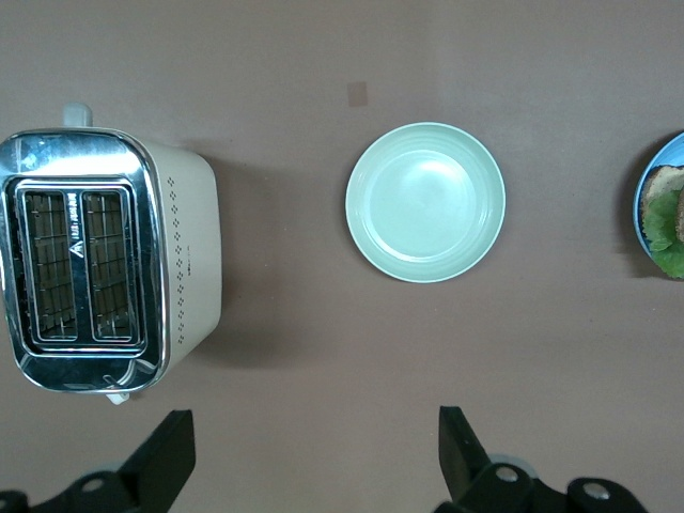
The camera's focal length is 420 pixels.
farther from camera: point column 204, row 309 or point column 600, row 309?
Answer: point column 600, row 309
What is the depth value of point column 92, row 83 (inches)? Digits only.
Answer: 20.7
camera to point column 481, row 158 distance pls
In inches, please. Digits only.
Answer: 20.2
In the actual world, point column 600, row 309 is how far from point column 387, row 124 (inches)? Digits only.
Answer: 14.9
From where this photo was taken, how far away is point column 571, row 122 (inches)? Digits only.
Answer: 20.6
